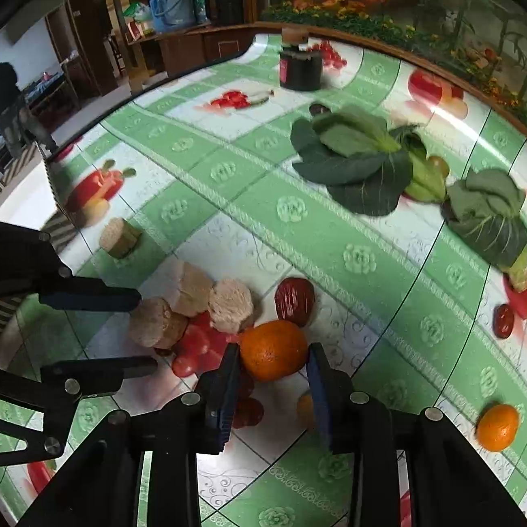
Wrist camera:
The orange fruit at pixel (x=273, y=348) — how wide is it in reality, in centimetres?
Something like 3.0 centimetres.

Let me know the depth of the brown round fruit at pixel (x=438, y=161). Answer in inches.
Close to 6.6 inches.

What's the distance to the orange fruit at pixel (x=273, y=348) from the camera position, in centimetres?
Roughly 10.4 centimetres from the viewpoint.

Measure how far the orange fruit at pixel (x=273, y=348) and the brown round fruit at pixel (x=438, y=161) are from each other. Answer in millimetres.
Roughly 216 millimetres in a straight line.

